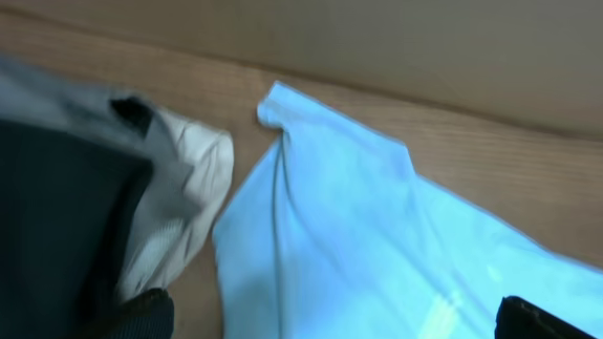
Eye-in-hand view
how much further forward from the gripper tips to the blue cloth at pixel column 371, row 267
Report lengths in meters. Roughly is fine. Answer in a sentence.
The approach-axis offset between the TCP and the blue cloth at pixel column 371, row 267 is 0.20 m.
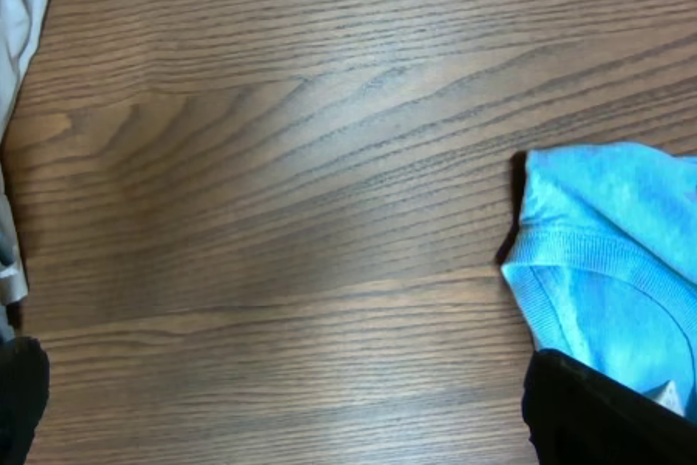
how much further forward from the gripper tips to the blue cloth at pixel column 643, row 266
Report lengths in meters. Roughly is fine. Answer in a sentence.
The approach-axis offset between the TCP and the blue cloth at pixel column 643, row 266 is 0.14 m.
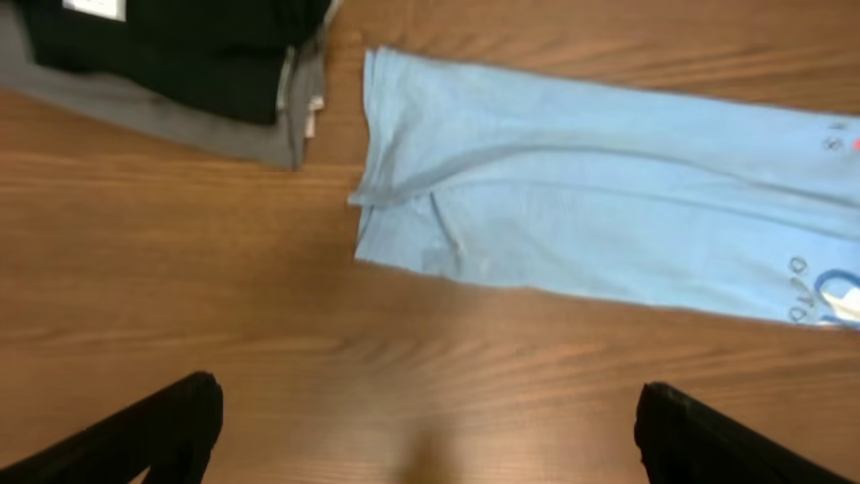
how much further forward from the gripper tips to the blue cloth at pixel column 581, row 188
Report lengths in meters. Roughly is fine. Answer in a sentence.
The approach-axis offset between the TCP and the blue cloth at pixel column 581, row 188 is 0.31 m.
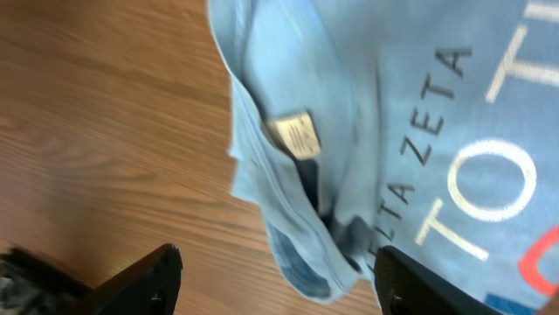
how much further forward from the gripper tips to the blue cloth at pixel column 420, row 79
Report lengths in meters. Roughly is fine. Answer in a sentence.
The approach-axis offset between the TCP and the blue cloth at pixel column 420, row 79 is 0.07 m.
